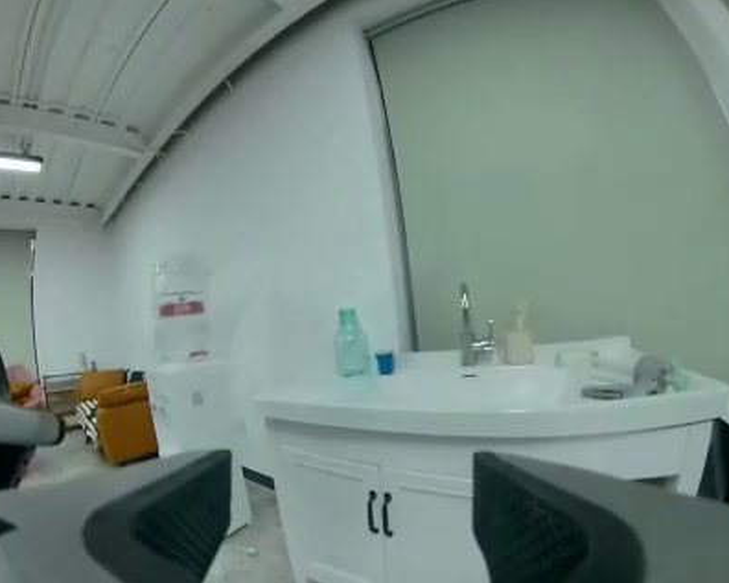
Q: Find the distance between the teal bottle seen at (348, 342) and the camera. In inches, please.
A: 37.9
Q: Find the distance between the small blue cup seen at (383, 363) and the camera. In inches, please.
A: 36.8
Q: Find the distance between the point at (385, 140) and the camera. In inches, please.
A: 48.1
